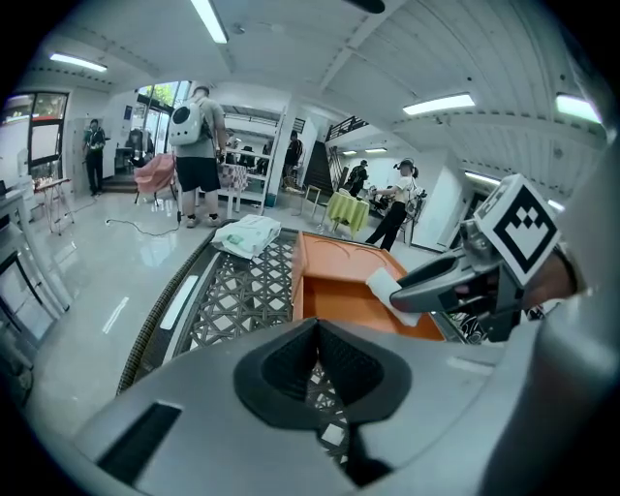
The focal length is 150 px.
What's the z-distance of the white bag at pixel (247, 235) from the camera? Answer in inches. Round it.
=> 11
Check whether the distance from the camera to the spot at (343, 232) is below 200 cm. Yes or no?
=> No.
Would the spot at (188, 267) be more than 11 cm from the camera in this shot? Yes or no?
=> Yes.
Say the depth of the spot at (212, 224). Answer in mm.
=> 1593
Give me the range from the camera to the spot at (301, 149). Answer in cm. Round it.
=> 339
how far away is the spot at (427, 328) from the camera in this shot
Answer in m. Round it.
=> 0.20
